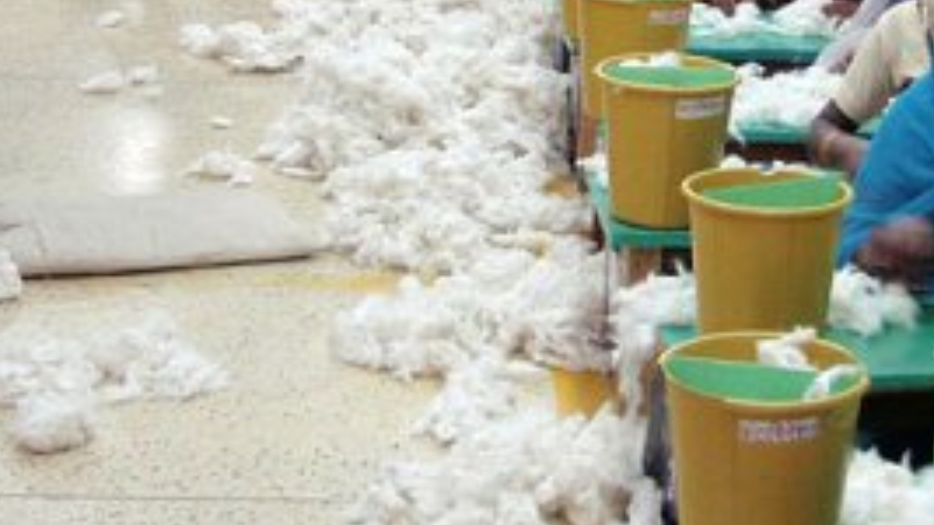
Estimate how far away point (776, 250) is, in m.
3.354
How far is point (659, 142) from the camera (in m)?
4.074
